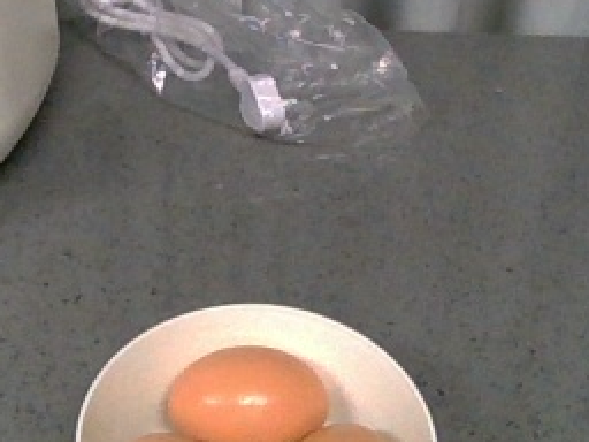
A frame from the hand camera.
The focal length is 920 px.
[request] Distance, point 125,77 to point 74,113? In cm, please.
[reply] It's about 5.5cm.
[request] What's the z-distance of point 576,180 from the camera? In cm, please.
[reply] Maybe 52.6cm.
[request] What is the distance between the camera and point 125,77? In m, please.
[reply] 0.590m or so.
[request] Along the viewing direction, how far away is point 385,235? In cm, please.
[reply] Point 385,235 sits about 47.4cm away.
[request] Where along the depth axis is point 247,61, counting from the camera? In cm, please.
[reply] 56.1cm from the camera.
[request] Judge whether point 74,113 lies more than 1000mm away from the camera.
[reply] no
